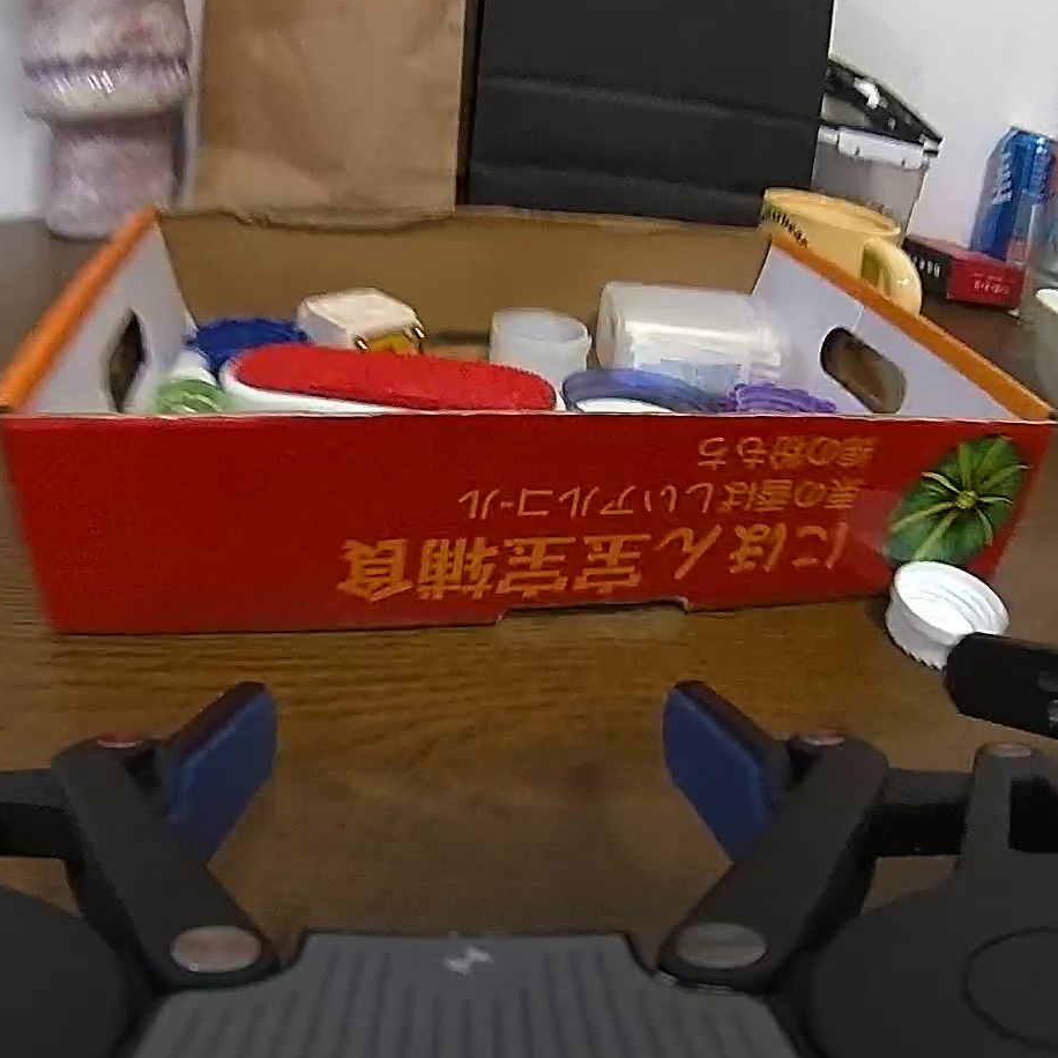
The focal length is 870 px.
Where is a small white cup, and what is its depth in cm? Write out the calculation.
Pixel: (543, 342)
Edge pixels: (492, 322), (587, 363)
Size in the image = √((587 − 492)² + (363 − 322)²) = 103 px
Physical size ≈ 4.7 cm
Distance = focal length × physical size / size in the image = 870 × 4.7 / 103 = 39.7 cm
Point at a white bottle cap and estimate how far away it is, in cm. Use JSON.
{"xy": [940, 603], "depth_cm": 24.3}
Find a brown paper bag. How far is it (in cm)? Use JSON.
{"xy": [332, 61], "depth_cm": 56.8}
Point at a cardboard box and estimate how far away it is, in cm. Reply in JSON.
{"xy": [235, 520], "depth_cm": 20.9}
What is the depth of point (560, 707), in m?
0.220
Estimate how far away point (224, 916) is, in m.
0.064
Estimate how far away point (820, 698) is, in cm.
22.7
